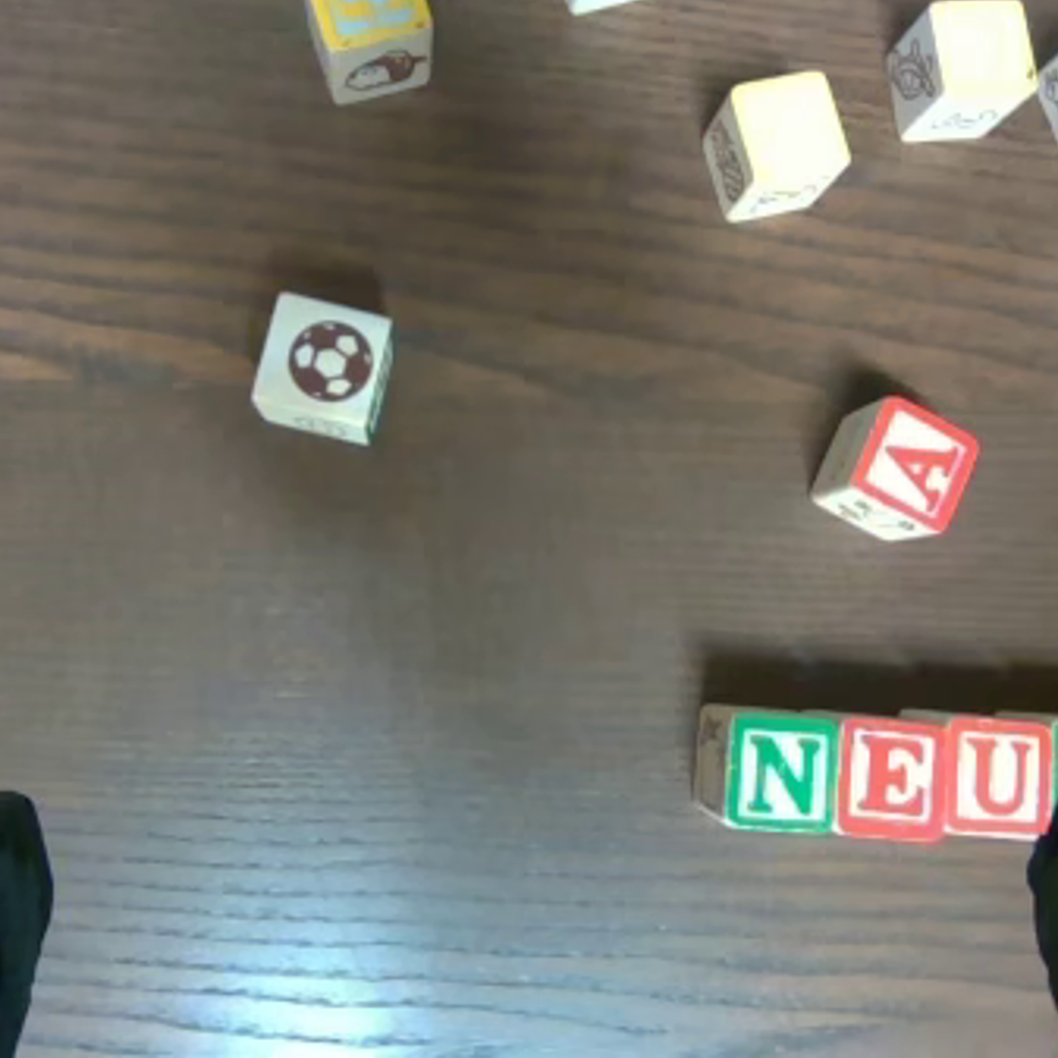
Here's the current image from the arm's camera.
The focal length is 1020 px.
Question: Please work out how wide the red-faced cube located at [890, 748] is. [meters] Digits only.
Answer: 0.029

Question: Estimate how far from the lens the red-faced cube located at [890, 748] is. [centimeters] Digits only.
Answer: 26.7

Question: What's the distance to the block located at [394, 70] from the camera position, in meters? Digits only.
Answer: 0.295

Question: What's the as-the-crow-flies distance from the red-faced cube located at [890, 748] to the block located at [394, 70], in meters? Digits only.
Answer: 0.234

